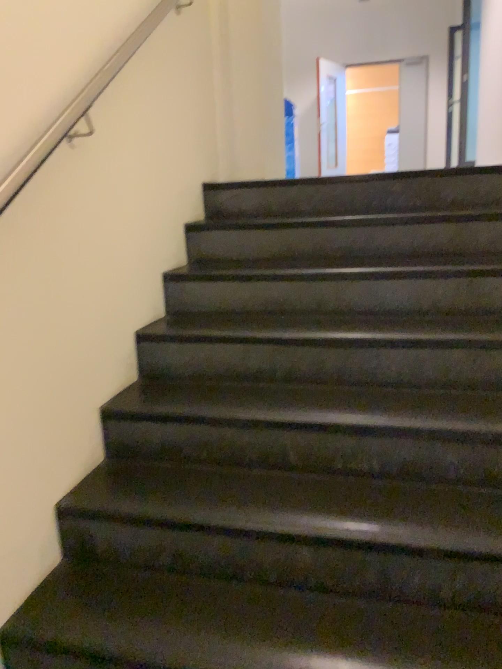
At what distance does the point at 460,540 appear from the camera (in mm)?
1268

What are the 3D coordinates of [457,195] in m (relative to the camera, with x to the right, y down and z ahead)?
(0.83, -0.53, 2.24)

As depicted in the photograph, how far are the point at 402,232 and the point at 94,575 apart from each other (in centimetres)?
156

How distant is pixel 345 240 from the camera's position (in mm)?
2160

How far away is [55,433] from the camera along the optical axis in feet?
4.87

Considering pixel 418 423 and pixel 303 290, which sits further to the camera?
pixel 303 290

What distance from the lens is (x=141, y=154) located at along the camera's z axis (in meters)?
1.97

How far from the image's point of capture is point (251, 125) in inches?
106

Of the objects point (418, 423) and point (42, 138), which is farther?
point (418, 423)

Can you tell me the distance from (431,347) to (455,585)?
688mm

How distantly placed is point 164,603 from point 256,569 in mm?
232

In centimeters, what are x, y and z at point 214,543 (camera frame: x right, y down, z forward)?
(-9, 53, 136)

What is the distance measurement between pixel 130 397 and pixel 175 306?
439 mm

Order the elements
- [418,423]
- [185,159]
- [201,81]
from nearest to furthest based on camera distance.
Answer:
[418,423] < [185,159] < [201,81]

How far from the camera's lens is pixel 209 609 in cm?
131

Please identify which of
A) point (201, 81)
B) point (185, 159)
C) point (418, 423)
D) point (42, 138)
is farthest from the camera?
point (201, 81)

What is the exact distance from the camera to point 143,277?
201 cm

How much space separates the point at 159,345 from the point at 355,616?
1025 millimetres

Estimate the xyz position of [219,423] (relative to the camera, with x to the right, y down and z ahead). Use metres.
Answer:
(-0.09, 0.28, 1.60)

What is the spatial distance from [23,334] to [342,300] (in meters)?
1.06

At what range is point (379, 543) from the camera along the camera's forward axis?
4.22 ft

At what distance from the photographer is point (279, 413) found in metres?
1.62

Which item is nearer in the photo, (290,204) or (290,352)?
(290,352)
